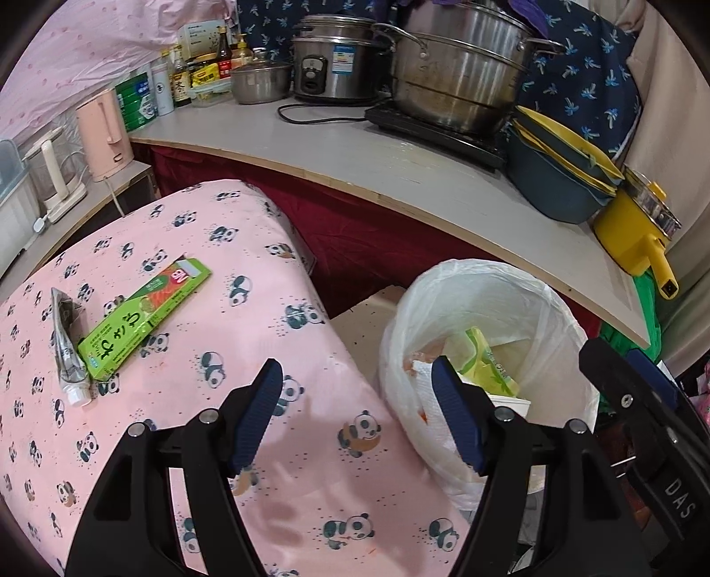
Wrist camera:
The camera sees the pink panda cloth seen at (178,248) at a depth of 27.7 cm.
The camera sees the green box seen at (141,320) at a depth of 19.4 cm.
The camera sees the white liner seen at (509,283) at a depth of 29.2 cm.
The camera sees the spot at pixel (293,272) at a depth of 27.2 cm.
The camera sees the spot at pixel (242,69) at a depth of 51.3 cm.
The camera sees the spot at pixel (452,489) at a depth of 15.9 cm.
